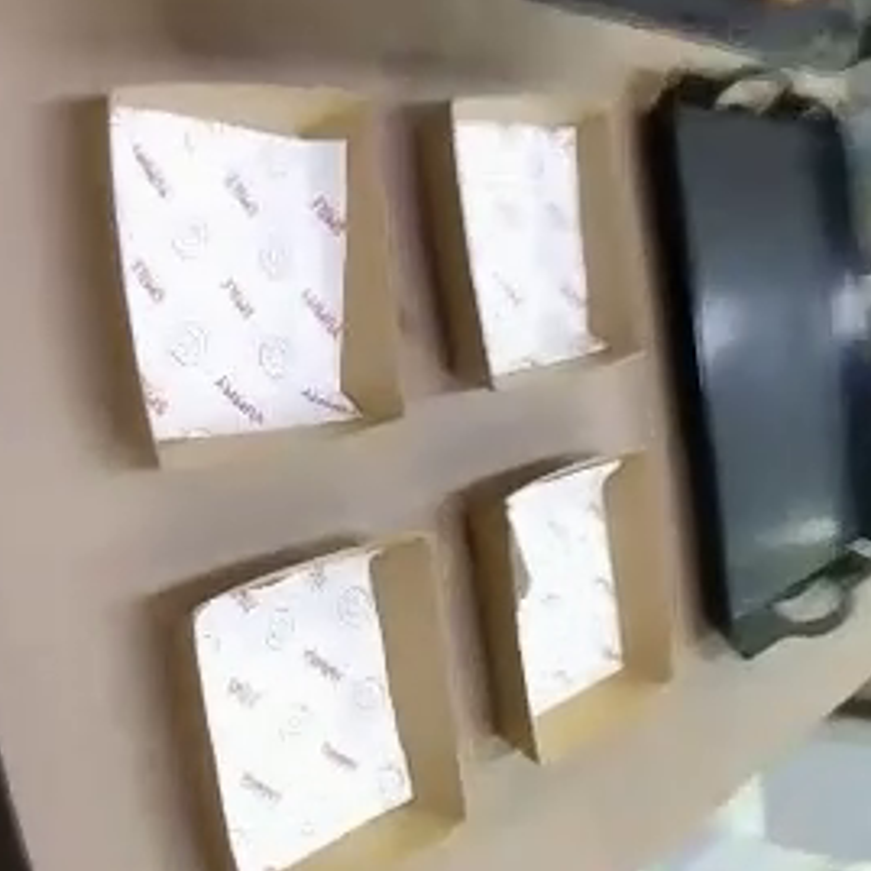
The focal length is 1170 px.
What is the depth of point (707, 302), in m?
0.744
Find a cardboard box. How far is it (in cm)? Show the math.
Pixel: (250, 208)
Edges: (238, 85), (274, 443)
Size in pixels = √((274 − 238)² + (443 − 85)²) = 360 px
Real size ≈ 15.0 cm
Distance = focal length × real size ÷ size in pixels = 1170 × 15.0 ÷ 360 = 48.8 cm
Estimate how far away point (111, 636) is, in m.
0.427
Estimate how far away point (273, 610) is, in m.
0.487
